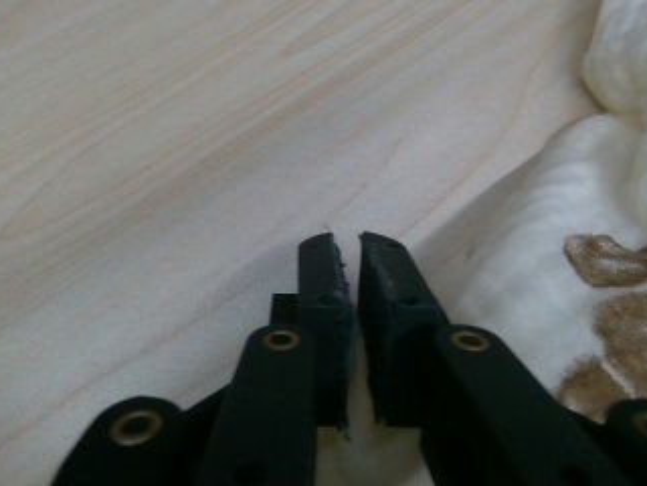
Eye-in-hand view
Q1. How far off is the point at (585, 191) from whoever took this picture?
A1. 4.8 inches

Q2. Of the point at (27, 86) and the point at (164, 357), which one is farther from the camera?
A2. the point at (27, 86)

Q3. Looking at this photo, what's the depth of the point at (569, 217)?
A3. 4.7 inches

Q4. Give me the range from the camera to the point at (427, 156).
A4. 5.1 inches

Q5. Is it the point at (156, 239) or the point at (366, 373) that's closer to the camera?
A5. the point at (366, 373)

